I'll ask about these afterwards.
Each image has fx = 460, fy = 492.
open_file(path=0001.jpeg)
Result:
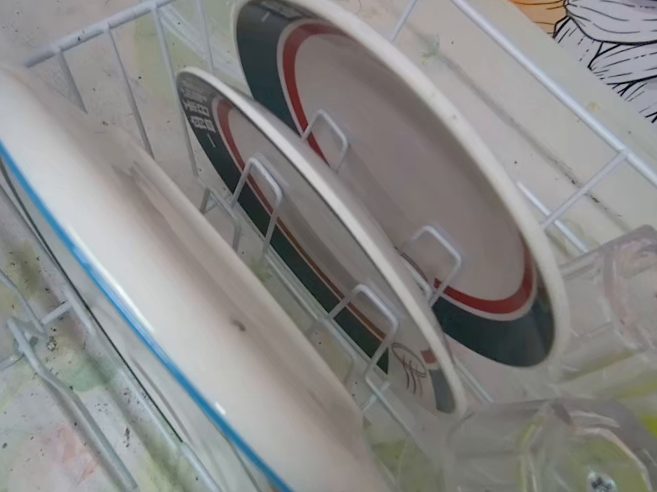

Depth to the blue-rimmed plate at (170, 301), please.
About 8.2 centimetres.
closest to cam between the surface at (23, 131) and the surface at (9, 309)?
The surface at (23, 131).
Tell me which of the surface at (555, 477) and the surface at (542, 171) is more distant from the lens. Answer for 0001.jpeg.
The surface at (542, 171).
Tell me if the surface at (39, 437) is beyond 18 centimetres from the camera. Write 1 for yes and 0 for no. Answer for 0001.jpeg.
1
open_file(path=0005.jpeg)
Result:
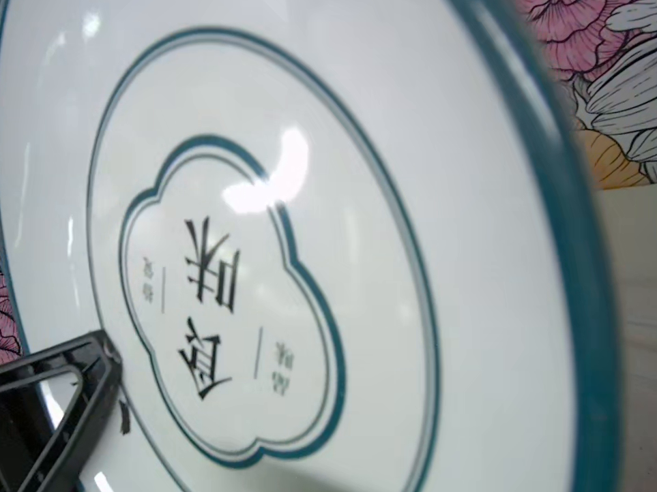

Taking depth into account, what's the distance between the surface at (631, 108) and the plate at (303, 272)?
About 54.0 centimetres.
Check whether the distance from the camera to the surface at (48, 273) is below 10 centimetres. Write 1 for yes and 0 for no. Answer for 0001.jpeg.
0
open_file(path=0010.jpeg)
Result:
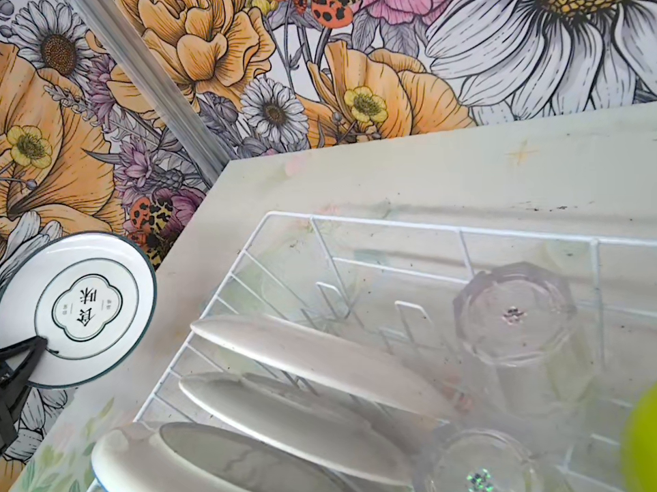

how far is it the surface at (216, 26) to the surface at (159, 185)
About 28.6 centimetres.
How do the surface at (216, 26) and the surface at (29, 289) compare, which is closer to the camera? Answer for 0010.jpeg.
The surface at (29, 289).
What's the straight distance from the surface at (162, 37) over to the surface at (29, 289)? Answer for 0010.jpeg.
About 44.3 centimetres.
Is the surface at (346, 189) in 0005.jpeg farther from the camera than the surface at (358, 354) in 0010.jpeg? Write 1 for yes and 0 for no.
0
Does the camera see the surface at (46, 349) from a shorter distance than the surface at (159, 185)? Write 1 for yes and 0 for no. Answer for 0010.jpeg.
1
